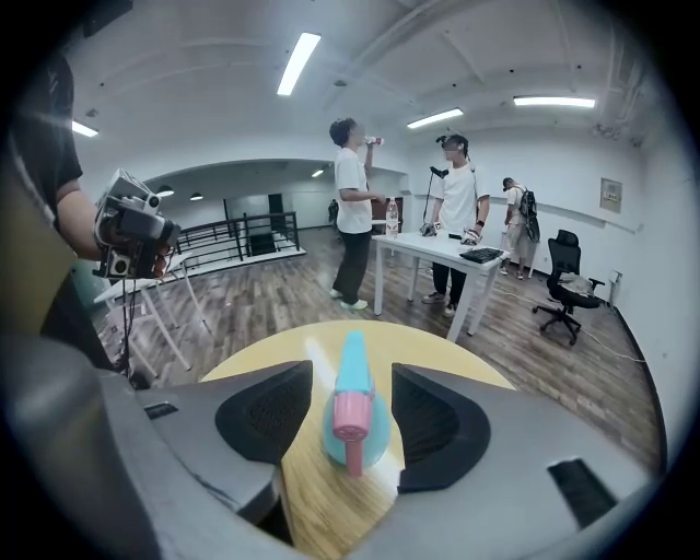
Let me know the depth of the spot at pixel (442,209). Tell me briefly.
Close to 1.39m.
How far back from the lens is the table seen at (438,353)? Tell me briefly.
Somewhere near 0.34m.
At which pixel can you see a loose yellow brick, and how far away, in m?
There isn't a loose yellow brick in this view.
